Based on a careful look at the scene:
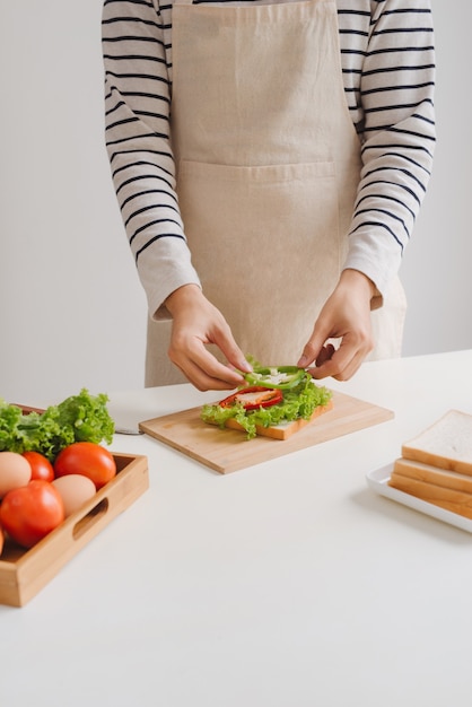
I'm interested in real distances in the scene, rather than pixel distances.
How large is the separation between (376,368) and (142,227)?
572mm

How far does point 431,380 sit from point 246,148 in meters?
0.63

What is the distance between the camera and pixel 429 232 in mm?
3383

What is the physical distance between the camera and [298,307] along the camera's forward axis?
5.49 ft

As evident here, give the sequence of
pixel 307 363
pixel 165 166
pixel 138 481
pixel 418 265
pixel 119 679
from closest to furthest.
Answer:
pixel 119 679 < pixel 138 481 < pixel 307 363 < pixel 165 166 < pixel 418 265

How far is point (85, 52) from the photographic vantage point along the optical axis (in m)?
2.58

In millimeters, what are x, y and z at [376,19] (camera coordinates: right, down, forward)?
(289, -686, 1529)

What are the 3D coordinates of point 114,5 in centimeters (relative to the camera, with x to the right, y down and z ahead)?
(-25, -72, 155)

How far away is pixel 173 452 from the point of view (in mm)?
1176

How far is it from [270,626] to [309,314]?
103 cm

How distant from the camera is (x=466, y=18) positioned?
318cm

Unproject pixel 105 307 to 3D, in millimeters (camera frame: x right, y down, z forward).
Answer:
(-494, -173, 2820)

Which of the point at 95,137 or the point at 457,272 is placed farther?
the point at 457,272

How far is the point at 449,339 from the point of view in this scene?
360cm

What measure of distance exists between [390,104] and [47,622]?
1.23m

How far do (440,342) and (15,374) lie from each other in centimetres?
199

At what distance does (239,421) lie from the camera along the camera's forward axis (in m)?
1.18

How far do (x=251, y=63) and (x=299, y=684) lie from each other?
1282 millimetres

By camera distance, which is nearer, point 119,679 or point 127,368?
point 119,679

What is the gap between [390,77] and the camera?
1.54 metres

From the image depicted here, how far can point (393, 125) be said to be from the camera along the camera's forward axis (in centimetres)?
155

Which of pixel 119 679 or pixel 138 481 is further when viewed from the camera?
pixel 138 481

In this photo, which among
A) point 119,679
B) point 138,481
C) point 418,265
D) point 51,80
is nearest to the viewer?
point 119,679
